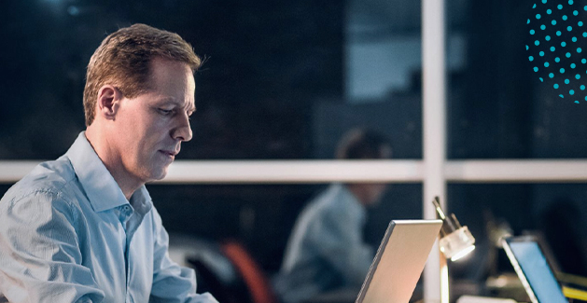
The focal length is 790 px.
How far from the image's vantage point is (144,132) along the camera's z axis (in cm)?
200

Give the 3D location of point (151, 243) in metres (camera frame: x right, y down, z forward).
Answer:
(-0.41, 0.26, 2.25)

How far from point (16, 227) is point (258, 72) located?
176 cm

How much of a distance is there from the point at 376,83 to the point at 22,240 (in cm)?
189

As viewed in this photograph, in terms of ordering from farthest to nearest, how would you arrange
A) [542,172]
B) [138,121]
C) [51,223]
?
[542,172]
[138,121]
[51,223]

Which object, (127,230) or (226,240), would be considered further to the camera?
(226,240)

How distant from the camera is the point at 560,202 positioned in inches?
125

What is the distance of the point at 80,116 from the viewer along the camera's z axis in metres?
3.35

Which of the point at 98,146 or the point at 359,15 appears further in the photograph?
the point at 359,15

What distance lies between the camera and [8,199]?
5.81 feet

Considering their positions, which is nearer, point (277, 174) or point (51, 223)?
point (51, 223)

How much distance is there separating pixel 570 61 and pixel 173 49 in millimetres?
1805

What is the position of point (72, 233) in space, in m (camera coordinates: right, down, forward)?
(-0.49, 0.18, 1.73)

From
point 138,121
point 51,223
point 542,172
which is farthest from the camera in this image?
point 542,172

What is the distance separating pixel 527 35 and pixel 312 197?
3.54ft

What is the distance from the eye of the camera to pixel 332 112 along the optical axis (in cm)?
327

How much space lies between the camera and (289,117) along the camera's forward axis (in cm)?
329

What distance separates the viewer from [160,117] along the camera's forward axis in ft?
6.61

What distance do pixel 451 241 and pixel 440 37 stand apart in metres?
1.18

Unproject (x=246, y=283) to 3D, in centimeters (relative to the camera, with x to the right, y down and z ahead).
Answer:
(-20, 56, 333)

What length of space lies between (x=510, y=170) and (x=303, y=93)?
880mm

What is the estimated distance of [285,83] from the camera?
3.30 m

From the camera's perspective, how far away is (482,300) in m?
2.51
